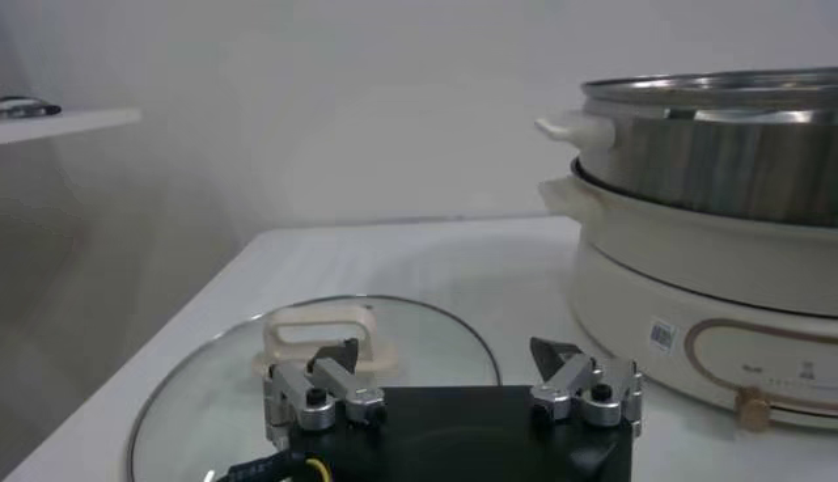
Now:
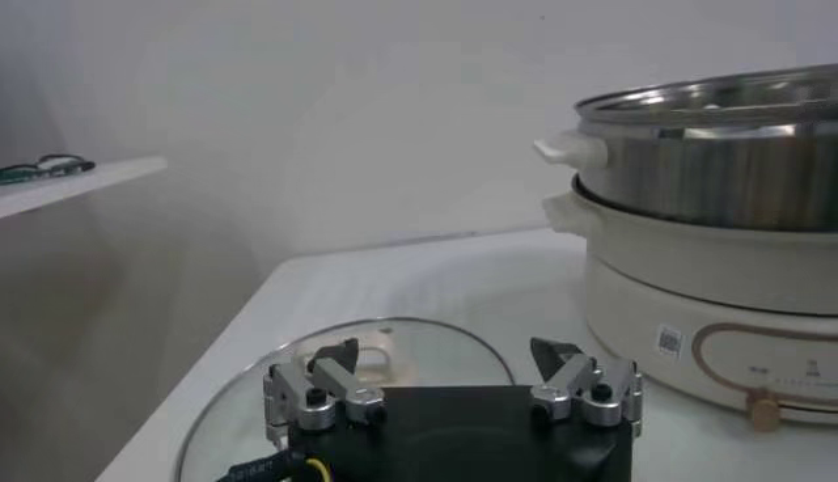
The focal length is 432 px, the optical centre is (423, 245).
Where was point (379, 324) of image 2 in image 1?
[359, 300]
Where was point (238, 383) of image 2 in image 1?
[204, 352]
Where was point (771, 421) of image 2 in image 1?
[761, 422]
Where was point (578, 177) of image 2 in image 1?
[578, 160]
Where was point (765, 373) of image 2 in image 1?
[758, 373]
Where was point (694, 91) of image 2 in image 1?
[704, 84]
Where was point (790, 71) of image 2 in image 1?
[797, 71]
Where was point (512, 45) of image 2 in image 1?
[517, 24]
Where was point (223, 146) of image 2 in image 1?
[206, 105]
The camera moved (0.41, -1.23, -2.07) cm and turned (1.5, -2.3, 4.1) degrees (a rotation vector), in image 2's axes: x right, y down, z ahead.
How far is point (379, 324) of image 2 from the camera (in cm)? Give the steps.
Match in image 1: (359, 300)
Lens distortion: small
Corrected for the turn = (359, 300) rotated by (-1.5, 2.3, -4.1) degrees = (381, 315)
Parallax in y = 315 - 324 = -9 px, too small to triangulate
Depth by eye: about 49.8 cm
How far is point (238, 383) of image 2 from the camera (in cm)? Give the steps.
Match in image 1: (204, 352)
Lens distortion: small
Corrected for the turn = (204, 352) rotated by (-1.5, 2.3, -4.1) degrees = (232, 377)
Parallax in x = 232 - 238 = -6 px, too small to triangulate
Depth by eye: about 43.0 cm
